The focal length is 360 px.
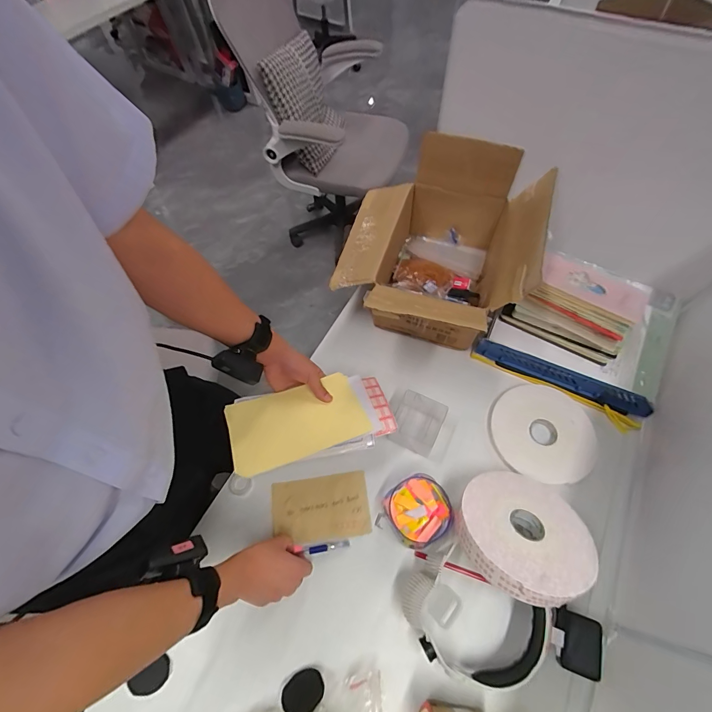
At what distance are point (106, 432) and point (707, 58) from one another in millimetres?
844

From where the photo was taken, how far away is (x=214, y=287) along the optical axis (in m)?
0.459

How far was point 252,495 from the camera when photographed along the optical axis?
62.7 centimetres

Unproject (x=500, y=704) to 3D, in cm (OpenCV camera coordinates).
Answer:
(19.5, 46.8, 48.9)

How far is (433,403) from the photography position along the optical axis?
2.078ft

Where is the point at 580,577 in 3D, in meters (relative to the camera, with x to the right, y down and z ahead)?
(0.287, 0.283, 0.465)

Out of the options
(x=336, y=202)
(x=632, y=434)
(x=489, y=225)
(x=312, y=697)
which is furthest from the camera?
(x=336, y=202)

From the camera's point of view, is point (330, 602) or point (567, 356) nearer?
point (330, 602)

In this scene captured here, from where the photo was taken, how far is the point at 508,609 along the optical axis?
53.5 centimetres

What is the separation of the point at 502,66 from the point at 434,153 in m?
0.193

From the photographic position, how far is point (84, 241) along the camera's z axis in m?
0.250

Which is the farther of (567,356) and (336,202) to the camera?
(336,202)

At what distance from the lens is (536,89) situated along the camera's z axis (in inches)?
27.28

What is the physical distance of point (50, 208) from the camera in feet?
0.729

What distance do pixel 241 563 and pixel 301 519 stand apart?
159 millimetres

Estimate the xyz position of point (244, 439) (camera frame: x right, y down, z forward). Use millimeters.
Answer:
(-175, 131, 570)

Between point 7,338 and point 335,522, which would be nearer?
point 7,338

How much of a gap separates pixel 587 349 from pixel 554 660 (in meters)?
0.476

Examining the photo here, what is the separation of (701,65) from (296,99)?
40.83 inches

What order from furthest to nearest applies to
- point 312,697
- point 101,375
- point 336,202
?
point 336,202 → point 312,697 → point 101,375

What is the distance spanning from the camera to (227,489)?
623mm

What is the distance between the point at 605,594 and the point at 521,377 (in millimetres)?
358

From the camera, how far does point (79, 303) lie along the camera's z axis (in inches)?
10.06
